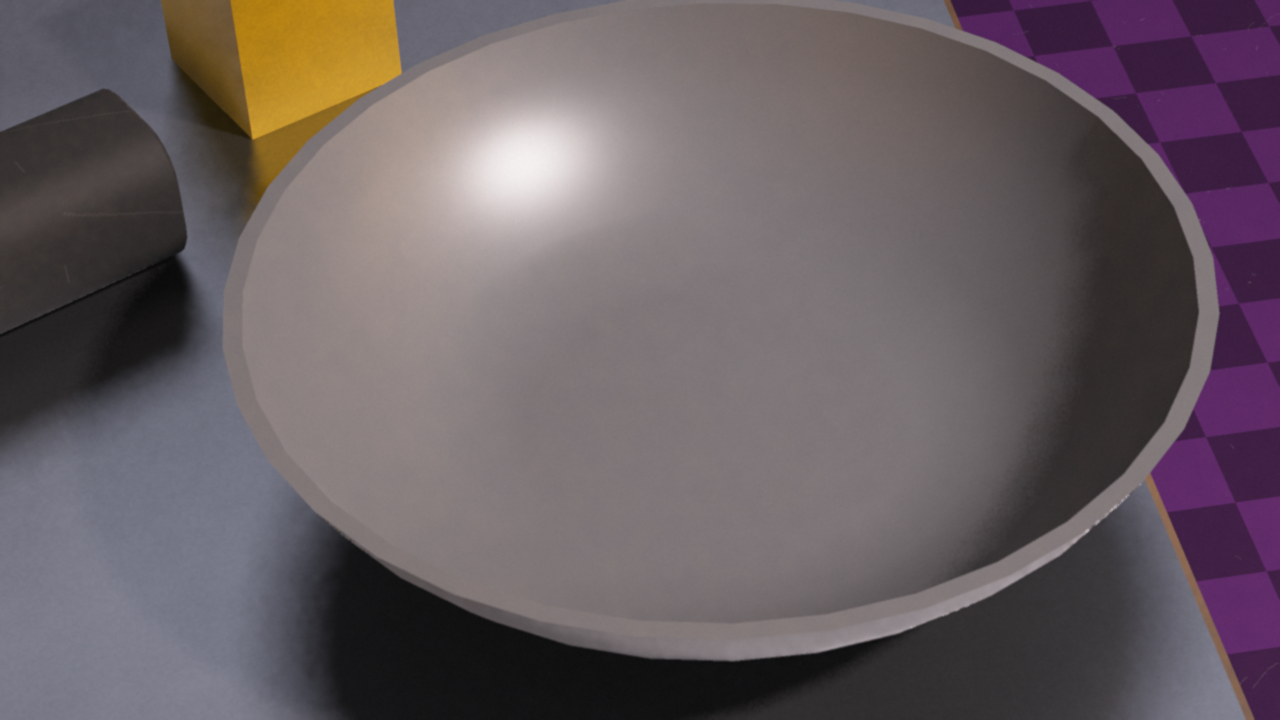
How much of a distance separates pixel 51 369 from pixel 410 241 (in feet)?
0.21

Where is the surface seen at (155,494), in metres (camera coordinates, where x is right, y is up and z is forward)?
(-0.078, -0.022, 0.459)

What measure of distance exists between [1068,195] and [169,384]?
153 mm

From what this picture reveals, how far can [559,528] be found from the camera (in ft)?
1.46

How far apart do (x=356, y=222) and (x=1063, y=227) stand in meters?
0.12

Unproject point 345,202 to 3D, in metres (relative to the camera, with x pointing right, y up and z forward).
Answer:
(-0.049, 0.026, 0.472)

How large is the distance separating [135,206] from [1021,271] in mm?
150

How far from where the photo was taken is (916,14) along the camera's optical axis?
551 millimetres

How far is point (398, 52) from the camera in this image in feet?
1.77

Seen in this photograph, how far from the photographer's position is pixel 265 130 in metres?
0.53

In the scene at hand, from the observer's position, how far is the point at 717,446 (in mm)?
457

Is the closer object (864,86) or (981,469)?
(981,469)

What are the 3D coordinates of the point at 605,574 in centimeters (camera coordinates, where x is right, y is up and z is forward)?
(-0.5, -3.3, 43.7)

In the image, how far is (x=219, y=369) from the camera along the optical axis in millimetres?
481

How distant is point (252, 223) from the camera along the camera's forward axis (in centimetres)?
45.5

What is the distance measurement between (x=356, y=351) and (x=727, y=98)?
84mm

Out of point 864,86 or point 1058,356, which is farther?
point 864,86

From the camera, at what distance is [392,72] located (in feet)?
1.77

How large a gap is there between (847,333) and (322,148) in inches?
3.62

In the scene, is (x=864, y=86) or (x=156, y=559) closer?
(x=156, y=559)

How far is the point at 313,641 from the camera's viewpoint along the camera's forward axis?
43.4 cm
